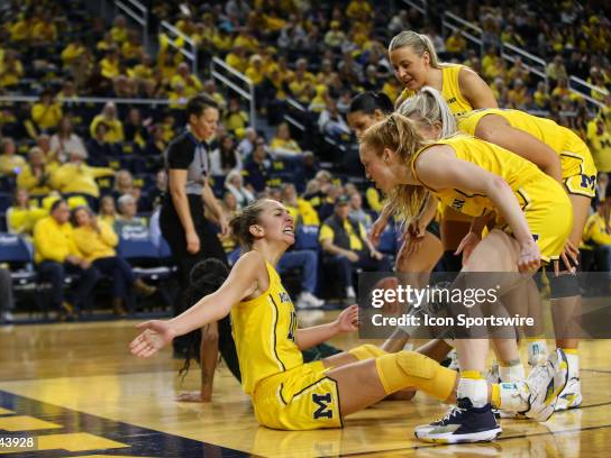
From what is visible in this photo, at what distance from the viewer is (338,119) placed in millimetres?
16786

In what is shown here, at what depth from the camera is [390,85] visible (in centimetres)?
1840

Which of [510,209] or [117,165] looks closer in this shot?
[510,209]

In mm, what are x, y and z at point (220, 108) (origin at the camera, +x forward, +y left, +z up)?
(15765, 1177, 1676)

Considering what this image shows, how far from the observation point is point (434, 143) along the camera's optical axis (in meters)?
4.35

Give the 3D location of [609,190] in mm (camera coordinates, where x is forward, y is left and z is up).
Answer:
(13412, -3578, 456)

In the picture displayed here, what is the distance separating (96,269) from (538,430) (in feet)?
26.0

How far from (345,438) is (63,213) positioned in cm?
779

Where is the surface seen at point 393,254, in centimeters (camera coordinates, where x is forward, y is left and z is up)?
(1356, -105, -30)

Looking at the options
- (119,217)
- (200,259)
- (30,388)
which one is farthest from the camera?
(119,217)

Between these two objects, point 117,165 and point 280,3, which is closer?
point 117,165

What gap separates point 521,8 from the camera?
18.9 m

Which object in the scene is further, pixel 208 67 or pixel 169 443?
pixel 208 67

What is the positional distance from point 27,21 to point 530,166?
1369cm

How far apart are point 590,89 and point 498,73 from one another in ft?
10.1

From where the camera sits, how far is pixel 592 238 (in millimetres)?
13817

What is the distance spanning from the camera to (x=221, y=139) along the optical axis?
562 inches

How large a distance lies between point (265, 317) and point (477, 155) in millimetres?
1108

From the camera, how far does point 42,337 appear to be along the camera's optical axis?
31.4 feet

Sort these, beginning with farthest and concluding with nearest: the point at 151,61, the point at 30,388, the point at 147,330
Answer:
the point at 151,61, the point at 30,388, the point at 147,330

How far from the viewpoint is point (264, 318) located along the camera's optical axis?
473 centimetres

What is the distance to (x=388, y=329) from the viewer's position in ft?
21.3

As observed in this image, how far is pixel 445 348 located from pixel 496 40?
48.4 ft
